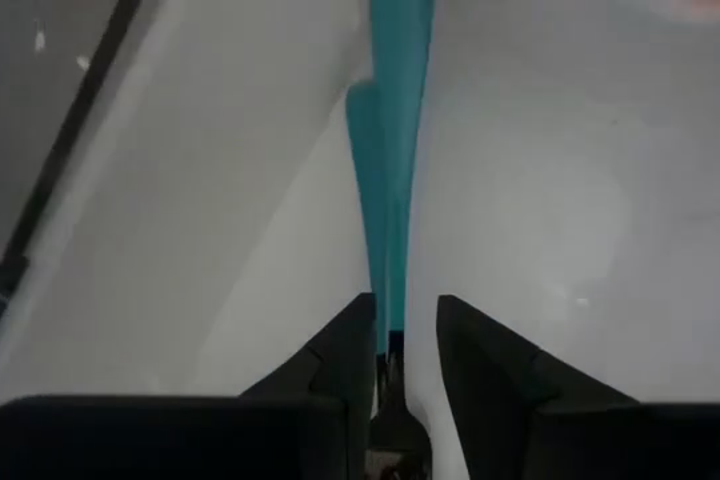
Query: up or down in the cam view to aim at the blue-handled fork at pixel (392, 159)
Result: up
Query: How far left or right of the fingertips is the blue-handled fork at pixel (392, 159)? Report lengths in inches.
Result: 0.2 inches left
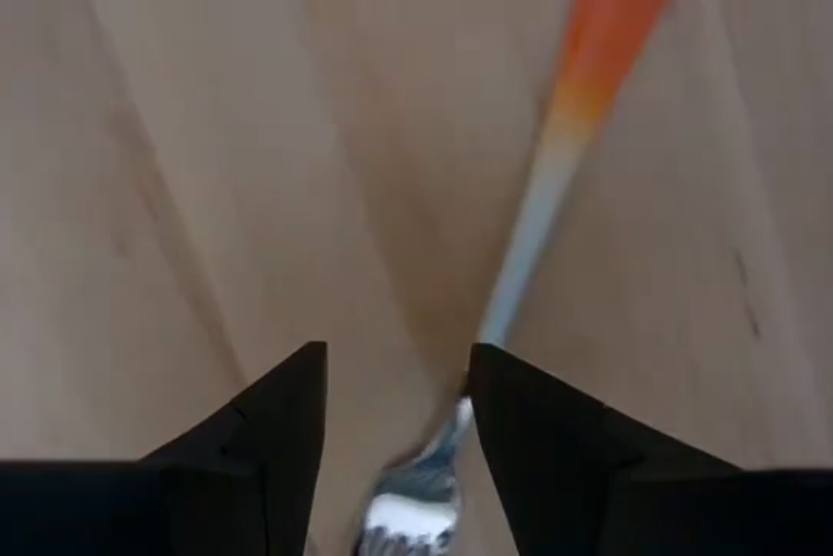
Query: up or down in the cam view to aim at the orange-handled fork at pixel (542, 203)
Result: up
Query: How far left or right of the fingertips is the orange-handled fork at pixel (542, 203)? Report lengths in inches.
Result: 1.5 inches right
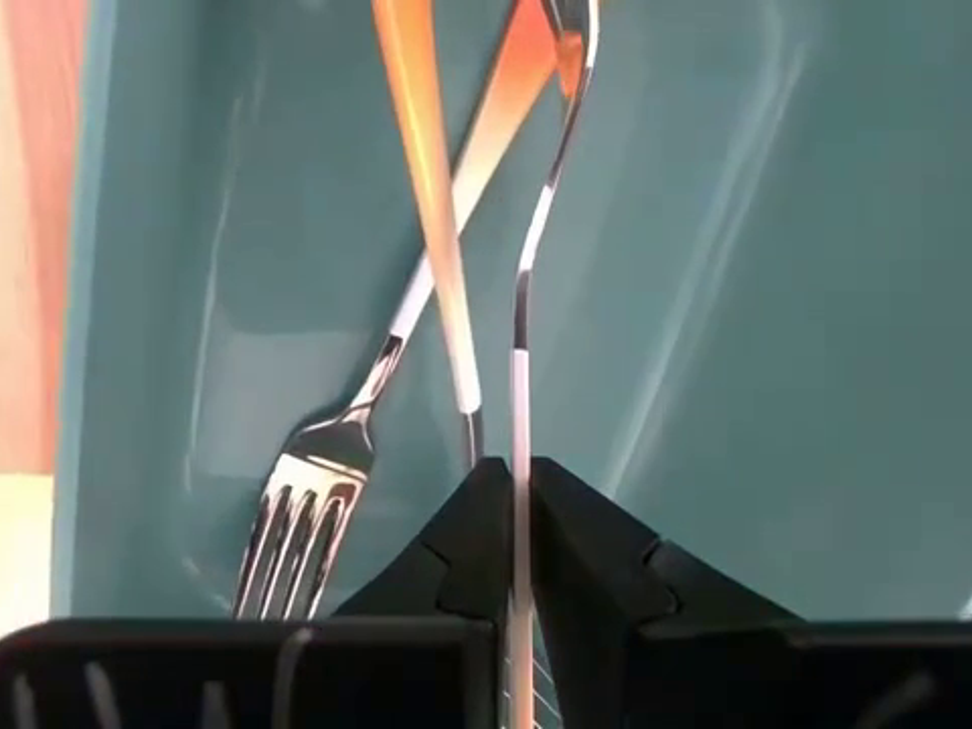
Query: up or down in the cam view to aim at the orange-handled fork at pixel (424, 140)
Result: up
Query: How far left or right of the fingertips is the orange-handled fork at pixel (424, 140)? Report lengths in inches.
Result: 0.7 inches left
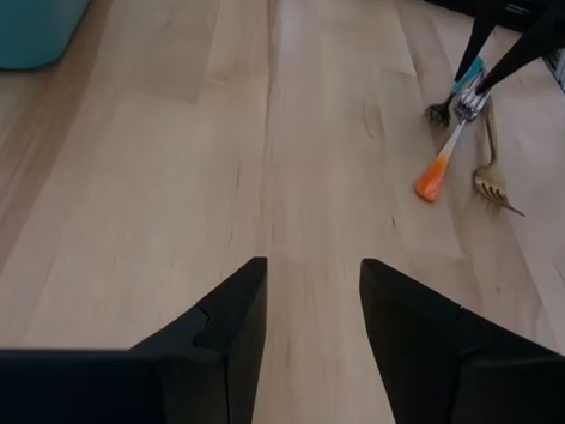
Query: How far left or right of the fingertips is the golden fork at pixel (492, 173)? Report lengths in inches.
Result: 6.0 inches right
